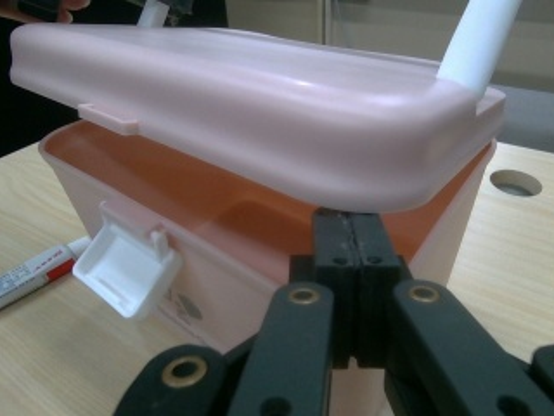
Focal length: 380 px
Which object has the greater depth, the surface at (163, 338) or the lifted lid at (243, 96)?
surface at (163, 338)
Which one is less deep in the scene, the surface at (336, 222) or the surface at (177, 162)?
surface at (336, 222)
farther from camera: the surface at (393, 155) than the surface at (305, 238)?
Nope.
